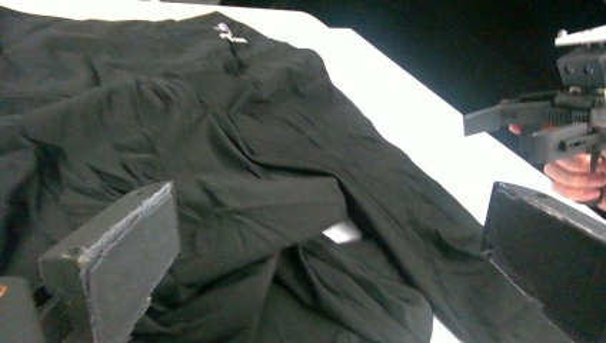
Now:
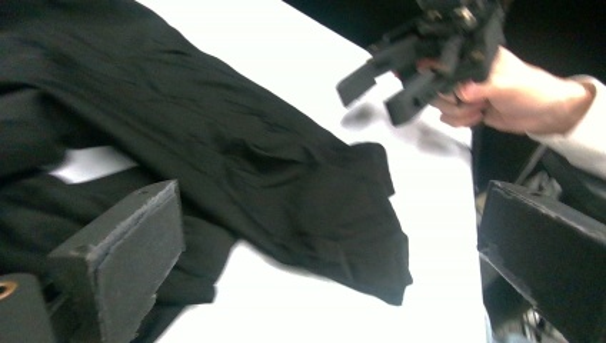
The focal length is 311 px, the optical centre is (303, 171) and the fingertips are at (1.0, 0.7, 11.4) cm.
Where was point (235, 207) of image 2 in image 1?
[437, 288]
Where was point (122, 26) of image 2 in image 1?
[332, 111]
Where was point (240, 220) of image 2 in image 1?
[440, 300]
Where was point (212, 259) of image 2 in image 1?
[425, 327]
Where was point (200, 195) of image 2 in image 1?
[416, 272]
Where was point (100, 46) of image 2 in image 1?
[322, 128]
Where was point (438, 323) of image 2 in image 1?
out of view
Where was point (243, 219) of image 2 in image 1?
[441, 299]
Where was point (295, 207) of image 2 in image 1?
[474, 297]
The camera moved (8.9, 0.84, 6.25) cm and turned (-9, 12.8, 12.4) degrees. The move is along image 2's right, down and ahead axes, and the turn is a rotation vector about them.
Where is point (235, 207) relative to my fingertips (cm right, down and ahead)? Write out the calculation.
Same point in image 1: (437, 288)
Lens distortion: small
Corrected for the turn = (437, 288) rotated by (9, -12.8, -12.4) degrees = (372, 208)
Parallax in x = 372 - 235 = 137 px
Pixels from centre = 372 - 303 = 69 px
Depth = (focal length * move right - pixels from centre * move ahead) / parallax = (311 * 8.9 - 69 * 6.25) / 137 = (2767.9 - 431.25) / 137 = 2336.65 / 137 = 17.1 cm
Right of the camera = (x - centre x) * depth / focal length = (235 - 303) * 17.1 / 311 = -3.7 cm
Down from the camera = (y - centre y) * depth / focal length = (207 - 171) * 17.1 / 311 = 2.0 cm
From the fingertips = (right, down, depth) - fingertips = (-3.7, 2.0, 17.1) - (1.0, 0.7, 11.4) = (-4.7, 1.3, 5.7) cm
Between the fingers? no
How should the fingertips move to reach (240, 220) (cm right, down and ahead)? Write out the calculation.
Same point in image 1: (440, 300)
Lens distortion: small
Corrected for the turn = (440, 300) rotated by (9, -12.8, -12.4) degrees = (376, 218)
Parallax in x = 376 - 240 = 136 px
Pixels from centre = 376 - 303 = 73 px
Depth = (focal length * move right - pixels from centre * move ahead) / parallax = (311 * 8.9 - 73 * 6.25) / 136 = (2767.9 - 456.25) / 136 = 2311.65 / 136 = 17.0 cm
Right of the camera = (x - centre x) * depth / focal length = (240 - 303) * 17.0 / 311 = -3.4 cm
Down from the camera = (y - centre y) * depth / focal length = (220 - 171) * 17.0 / 311 = 2.7 cm
From the fingertips = (right, down, depth) - fingertips = (-3.4, 2.7, 17.0) - (1.0, 0.7, 11.4) = (-4.4, 2.0, 5.6) cm
Between the fingers? no
